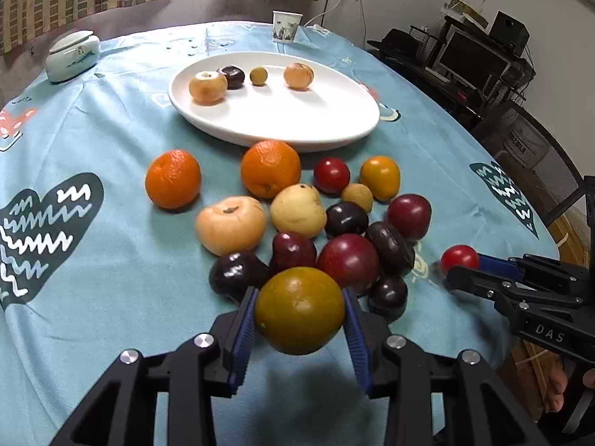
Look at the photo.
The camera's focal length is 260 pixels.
- If the two objects switched spots, which would shift left in the camera's view, the dark plum seen at 237,273 or the large red plum seen at 348,261?
A) the large red plum B) the dark plum
- A
- Is the list [the large red plum seen at 348,261, the dark plum seen at 237,273] already sorted by image x from smallest to largest, with x growing rightward?
A) no B) yes
- A
